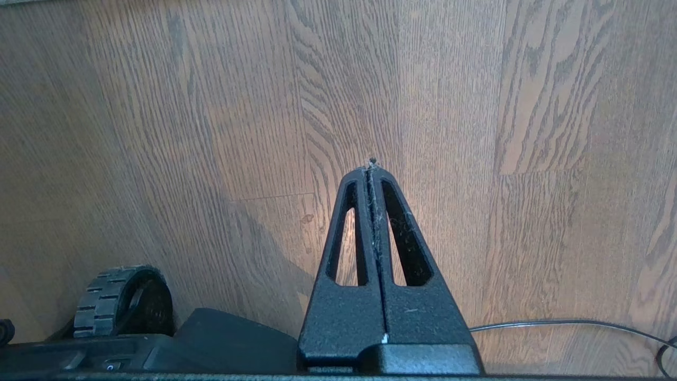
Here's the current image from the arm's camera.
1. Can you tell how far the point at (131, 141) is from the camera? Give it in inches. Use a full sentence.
In camera coordinates, the point at (131, 141) has a depth of 17.9 inches.
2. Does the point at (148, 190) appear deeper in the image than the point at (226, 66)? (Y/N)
Y
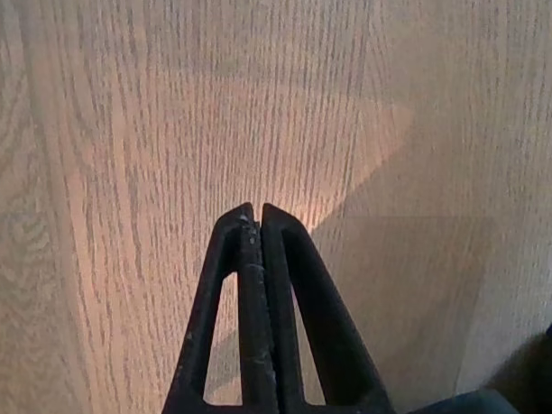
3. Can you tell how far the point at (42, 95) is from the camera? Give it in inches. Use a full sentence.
In camera coordinates, the point at (42, 95) has a depth of 17.4 inches.
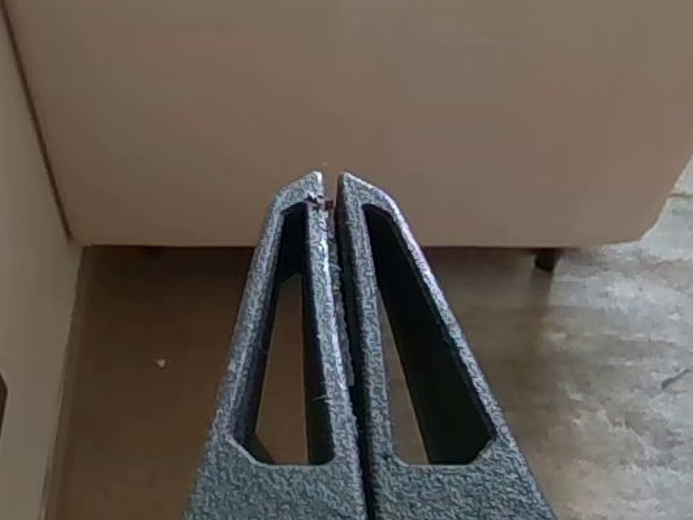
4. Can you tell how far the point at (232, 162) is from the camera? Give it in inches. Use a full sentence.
In camera coordinates, the point at (232, 162) has a depth of 42.5 inches.
